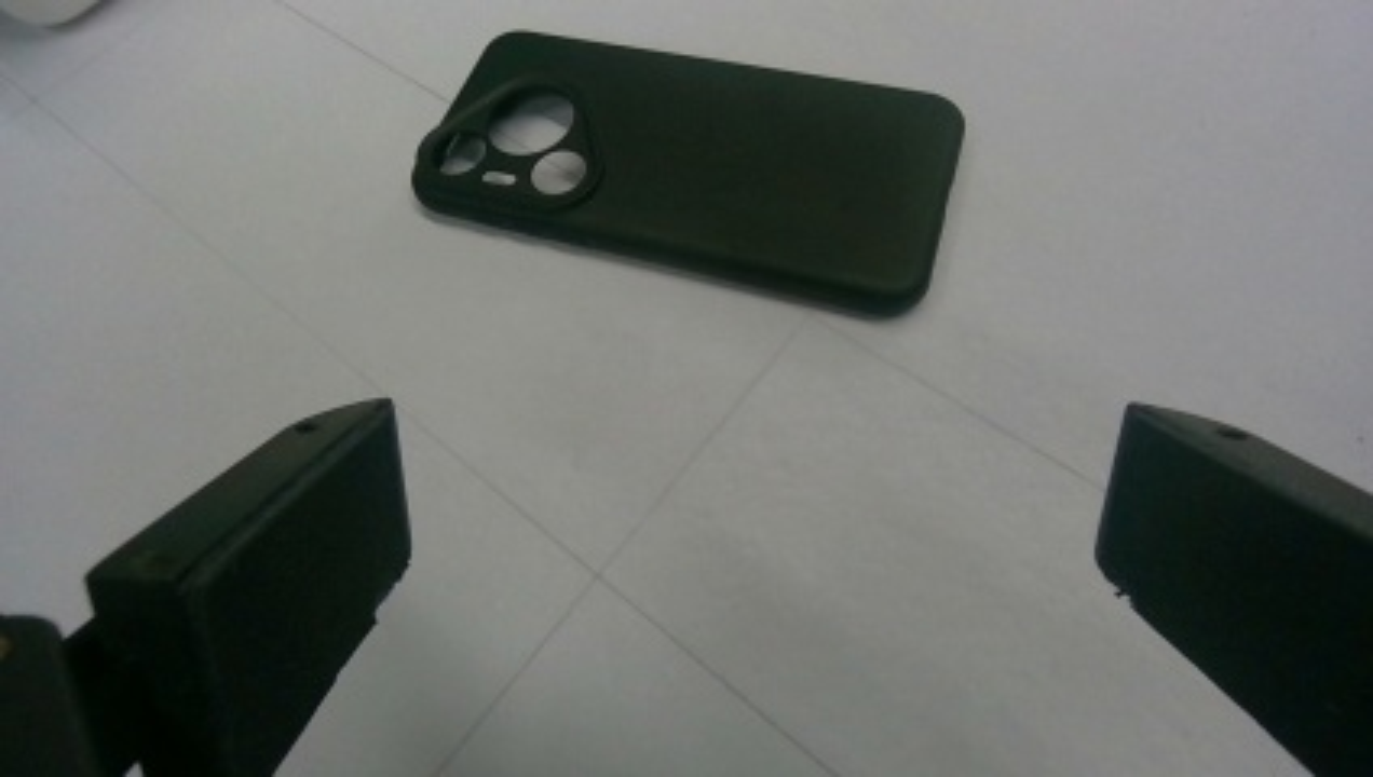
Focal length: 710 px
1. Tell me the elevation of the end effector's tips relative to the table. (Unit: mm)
74
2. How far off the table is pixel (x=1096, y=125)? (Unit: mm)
0
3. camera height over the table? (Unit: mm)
180
